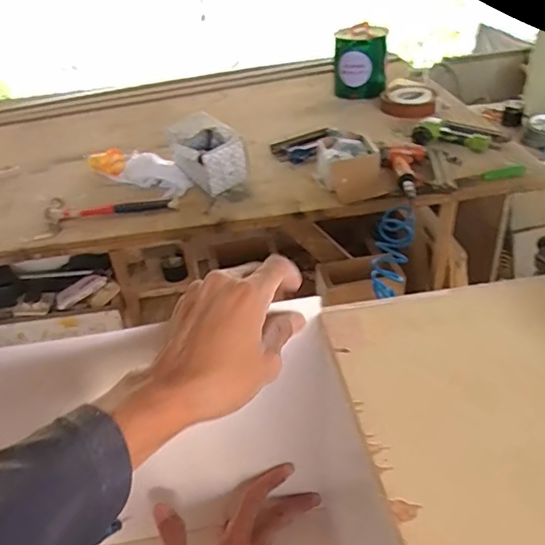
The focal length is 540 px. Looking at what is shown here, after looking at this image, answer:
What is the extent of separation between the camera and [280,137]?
1.542 metres

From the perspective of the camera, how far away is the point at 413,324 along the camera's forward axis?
417 millimetres

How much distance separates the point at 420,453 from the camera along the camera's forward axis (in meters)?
0.319

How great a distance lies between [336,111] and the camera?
166.3 centimetres

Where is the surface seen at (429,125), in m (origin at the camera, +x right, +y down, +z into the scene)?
(0.421, -0.394, 1.449)

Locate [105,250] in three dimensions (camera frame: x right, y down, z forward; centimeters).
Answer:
(-40.0, -5.3, 128.0)

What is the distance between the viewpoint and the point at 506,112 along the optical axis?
1694 mm

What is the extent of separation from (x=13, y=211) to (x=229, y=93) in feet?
3.038

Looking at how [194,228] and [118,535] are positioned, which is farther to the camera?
[194,228]

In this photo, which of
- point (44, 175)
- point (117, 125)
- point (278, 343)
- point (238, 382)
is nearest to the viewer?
point (238, 382)

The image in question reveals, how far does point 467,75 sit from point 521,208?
648 mm

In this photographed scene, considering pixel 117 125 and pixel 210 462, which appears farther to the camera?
pixel 117 125

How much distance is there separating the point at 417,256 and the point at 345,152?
0.480 m

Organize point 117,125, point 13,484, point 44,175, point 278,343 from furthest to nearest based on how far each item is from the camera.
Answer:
point 117,125 → point 44,175 → point 278,343 → point 13,484

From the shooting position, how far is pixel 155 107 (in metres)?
1.900

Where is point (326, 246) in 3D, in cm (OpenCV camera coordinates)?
(14.5, -6.9, 145.7)

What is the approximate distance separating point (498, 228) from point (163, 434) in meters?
1.648

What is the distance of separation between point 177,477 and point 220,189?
2.989 ft

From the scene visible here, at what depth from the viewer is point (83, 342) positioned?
417mm

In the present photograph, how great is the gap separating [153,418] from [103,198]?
1.094 meters

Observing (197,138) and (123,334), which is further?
(197,138)

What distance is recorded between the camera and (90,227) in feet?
4.121

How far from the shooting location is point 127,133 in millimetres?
1858
